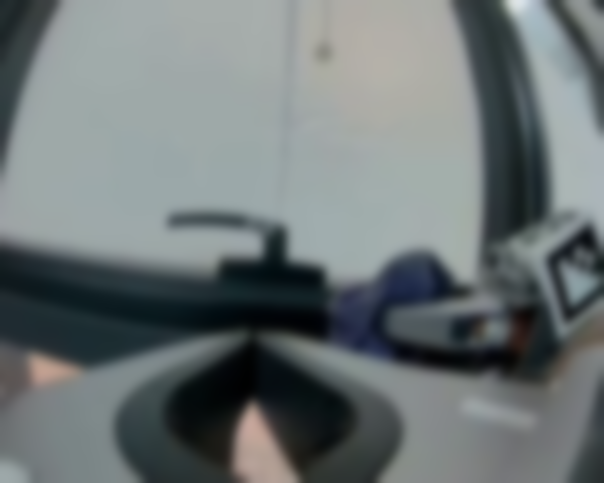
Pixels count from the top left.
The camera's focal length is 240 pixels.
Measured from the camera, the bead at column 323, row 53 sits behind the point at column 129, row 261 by 7.9 centimeters.
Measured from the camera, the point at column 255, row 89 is 26.3 centimeters away.
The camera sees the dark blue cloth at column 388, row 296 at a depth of 19.1 centimeters.
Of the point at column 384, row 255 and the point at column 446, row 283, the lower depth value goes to the point at column 446, row 283.
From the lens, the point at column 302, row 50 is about 27.9 centimeters away.
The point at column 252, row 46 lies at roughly 25.6 centimeters from the camera.
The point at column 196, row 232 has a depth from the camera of 25.6 centimeters.
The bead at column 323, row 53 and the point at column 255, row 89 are 12.3 centimeters apart.
